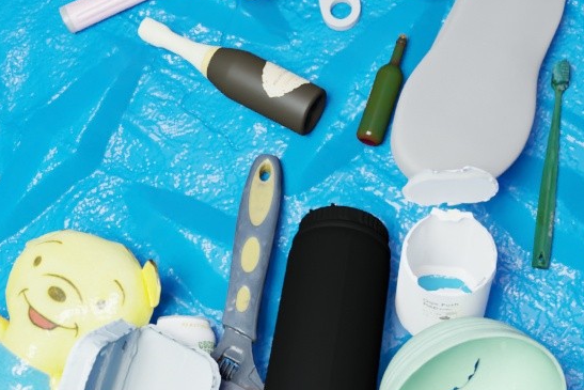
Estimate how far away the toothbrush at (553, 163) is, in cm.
84.7
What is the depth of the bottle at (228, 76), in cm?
88.2
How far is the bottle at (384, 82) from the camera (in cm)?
87.3
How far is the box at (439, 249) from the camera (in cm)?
76.8
